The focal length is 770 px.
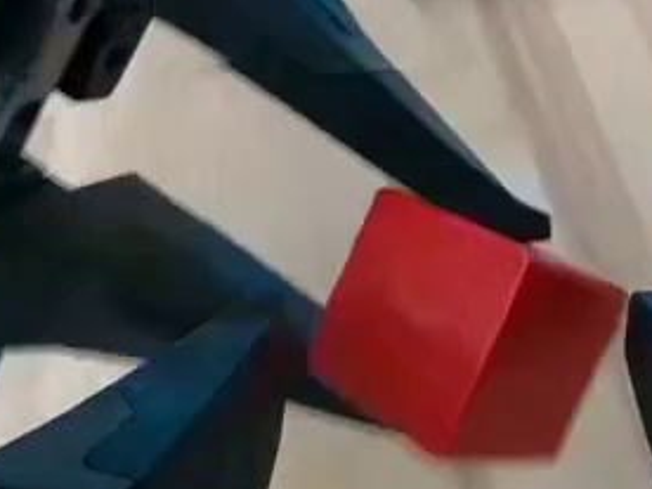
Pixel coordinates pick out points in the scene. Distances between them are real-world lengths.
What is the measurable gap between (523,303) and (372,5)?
22.6 centimetres

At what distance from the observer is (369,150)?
102mm

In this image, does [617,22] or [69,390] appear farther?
[69,390]

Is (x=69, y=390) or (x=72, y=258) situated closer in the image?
(x=72, y=258)

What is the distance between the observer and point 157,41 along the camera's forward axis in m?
0.34

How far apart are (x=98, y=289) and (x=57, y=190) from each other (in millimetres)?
26

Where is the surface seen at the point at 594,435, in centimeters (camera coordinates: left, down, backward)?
(-6.9, 4.9, -19.3)

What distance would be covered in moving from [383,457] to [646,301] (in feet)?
0.42

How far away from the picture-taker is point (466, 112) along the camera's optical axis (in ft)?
0.83

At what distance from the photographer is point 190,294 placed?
0.12m

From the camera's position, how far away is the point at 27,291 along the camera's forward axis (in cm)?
11.0

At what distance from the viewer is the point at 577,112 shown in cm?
23.4

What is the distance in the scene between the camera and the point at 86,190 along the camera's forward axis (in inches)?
5.37

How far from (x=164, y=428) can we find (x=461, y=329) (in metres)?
0.04

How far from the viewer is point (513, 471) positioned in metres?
0.20

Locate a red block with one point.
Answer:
(459, 338)

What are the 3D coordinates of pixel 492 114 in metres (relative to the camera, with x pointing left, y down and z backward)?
(-0.055, -0.043, -0.248)
